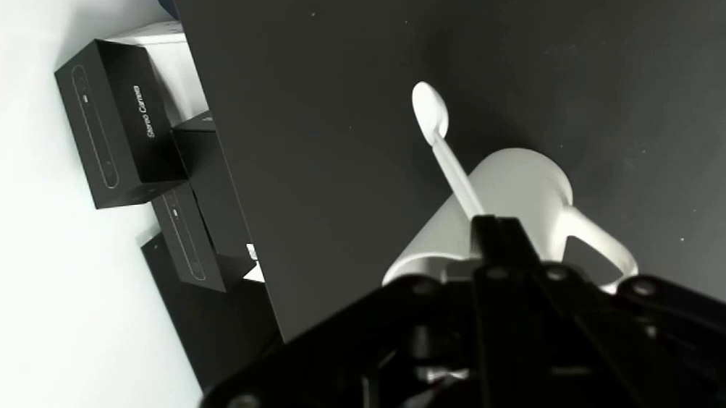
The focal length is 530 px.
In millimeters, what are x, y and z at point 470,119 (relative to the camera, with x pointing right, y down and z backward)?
(71, -56, -344)

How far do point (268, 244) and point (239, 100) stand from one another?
0.15 m

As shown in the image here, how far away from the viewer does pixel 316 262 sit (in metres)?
0.50

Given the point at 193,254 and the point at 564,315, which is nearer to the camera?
the point at 564,315

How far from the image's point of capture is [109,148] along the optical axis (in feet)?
2.32

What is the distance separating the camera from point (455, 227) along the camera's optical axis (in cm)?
26.0

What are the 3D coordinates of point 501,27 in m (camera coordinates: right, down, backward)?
(0.081, -0.104, -0.303)

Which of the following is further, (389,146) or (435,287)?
(389,146)

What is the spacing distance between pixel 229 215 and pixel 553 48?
547 millimetres

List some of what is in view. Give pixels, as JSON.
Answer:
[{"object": "spoon", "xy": [450, 160]}]

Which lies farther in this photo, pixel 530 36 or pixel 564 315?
pixel 530 36

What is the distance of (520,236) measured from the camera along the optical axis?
0.485 ft

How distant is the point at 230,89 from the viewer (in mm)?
438

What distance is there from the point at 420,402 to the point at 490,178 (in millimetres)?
210

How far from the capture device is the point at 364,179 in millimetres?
418

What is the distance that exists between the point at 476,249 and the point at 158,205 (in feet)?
2.45

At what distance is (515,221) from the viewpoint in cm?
15.9

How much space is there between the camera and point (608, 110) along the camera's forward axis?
0.974 ft
